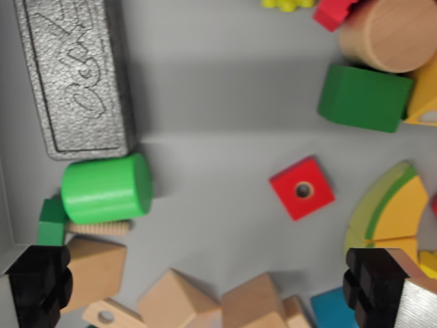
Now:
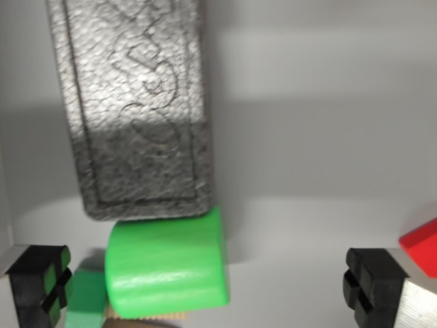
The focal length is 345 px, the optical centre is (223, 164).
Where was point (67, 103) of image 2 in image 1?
[33, 84]
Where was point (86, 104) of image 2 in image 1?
[45, 85]
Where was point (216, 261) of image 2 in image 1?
[129, 182]
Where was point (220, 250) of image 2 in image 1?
[133, 176]
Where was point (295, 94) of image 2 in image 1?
[189, 78]
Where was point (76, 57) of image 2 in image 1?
[37, 56]
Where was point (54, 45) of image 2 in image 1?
[24, 49]
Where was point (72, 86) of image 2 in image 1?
[35, 74]
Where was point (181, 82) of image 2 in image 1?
[102, 70]
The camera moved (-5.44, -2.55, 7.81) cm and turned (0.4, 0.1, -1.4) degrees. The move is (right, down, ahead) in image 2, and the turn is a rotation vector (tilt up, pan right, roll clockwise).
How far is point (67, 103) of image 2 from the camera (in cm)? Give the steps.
Match in image 1: (33, 84)
Lens distortion: small
With the camera's turn undone = (33, 84) rotated by (-0.4, -0.1, 1.4) degrees = (35, 82)
Disparity in x = 35 - 67 = -32 px
Pixels from centre = 35 - 223 = -188 px
Depth = (focal length * move right - pixels from centre * move ahead) / disparity = (345 * (-5.44) - (-188) * 7.81) / (-32) = (-1876.8 - (-1468.28)) / (-32) = -408.52 / (-32) = 12.8 cm
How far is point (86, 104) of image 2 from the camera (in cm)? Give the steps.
Match in image 1: (45, 85)
Lens distortion: small
With the camera's turn undone = (45, 85) rotated by (-0.4, -0.1, 1.4) degrees = (46, 83)
Disparity in x = 46 - 86 = -40 px
Pixels from centre = 46 - 223 = -177 px
Depth = (focal length * move right - pixels from centre * move ahead) / disparity = (345 * (-5.44) - (-177) * 7.81) / (-40) = (-1876.8 - (-1382.37)) / (-40) = -494.43 / (-40) = 12.4 cm
